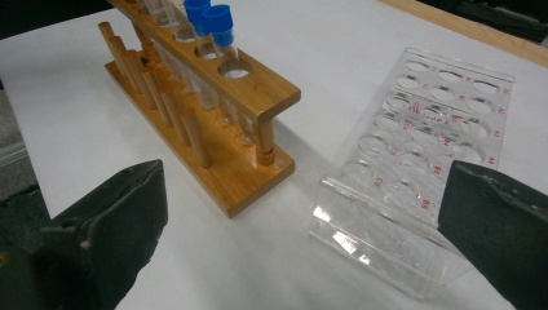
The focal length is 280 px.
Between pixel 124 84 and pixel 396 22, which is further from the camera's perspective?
pixel 396 22

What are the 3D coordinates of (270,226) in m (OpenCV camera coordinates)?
(-0.002, 0.053, 0.206)

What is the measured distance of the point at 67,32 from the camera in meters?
0.387

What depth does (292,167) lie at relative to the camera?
22.8cm

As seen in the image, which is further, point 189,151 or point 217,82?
point 189,151

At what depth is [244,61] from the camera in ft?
0.630

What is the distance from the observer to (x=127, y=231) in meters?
0.066

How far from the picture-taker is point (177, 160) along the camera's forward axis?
9.67 inches

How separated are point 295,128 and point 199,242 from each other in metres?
0.134

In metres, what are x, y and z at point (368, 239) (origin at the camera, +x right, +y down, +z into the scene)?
(0.054, 0.048, 0.160)

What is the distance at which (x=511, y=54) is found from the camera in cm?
35.0

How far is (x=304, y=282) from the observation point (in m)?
0.182

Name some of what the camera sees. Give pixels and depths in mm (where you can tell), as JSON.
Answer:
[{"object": "white table", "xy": [323, 39], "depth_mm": 374}, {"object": "wooden rack", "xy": [213, 122], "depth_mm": 254}, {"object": "clear rack", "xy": [414, 168]}]

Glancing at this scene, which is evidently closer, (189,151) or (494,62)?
(189,151)

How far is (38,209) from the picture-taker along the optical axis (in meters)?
0.283

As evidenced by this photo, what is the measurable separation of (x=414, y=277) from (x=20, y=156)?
1411mm

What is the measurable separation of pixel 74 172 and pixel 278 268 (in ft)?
0.628
